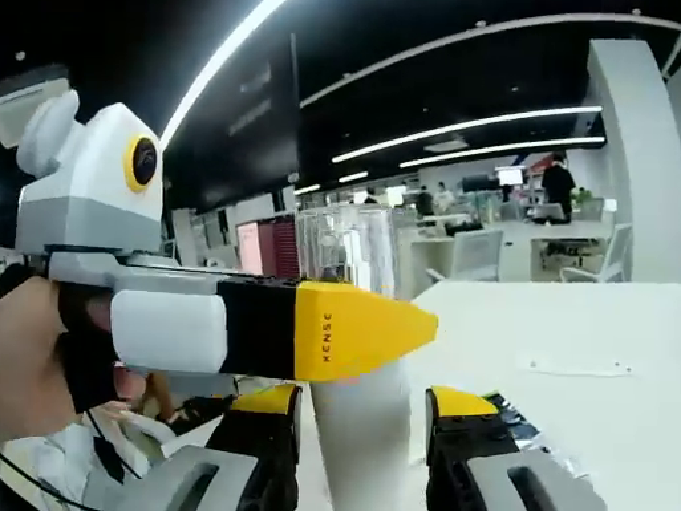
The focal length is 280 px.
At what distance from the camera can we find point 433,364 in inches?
22.33

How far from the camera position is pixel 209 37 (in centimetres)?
160.0

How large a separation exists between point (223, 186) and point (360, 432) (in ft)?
2.533

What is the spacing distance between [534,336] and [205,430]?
77.2 centimetres

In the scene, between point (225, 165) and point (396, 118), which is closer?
point (225, 165)

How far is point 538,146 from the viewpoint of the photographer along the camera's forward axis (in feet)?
13.890

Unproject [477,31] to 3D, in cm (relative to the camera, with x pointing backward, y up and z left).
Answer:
(-181.4, 219.5, -128.6)

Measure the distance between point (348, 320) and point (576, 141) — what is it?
252.36 inches

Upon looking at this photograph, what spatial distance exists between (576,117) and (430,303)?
17.862ft

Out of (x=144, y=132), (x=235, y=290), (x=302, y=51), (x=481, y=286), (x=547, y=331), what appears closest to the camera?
(x=235, y=290)

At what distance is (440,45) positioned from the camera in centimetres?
211.0

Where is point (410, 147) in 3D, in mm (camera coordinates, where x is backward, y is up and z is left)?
(-5174, 2152, -1385)

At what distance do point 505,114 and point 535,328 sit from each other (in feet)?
15.586

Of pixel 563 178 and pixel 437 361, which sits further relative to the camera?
pixel 563 178

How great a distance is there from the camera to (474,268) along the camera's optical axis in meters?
1.784

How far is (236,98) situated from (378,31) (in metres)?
2.349

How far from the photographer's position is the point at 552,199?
10.677 feet

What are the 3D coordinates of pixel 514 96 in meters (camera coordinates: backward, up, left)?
(-3.201, 2.495, -2.653)

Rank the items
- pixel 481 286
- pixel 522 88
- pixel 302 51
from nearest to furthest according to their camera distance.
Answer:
pixel 481 286, pixel 302 51, pixel 522 88

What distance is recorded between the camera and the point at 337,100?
357.6cm

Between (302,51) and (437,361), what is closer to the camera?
(437,361)

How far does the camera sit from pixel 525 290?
860 mm

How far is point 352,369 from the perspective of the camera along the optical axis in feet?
0.230
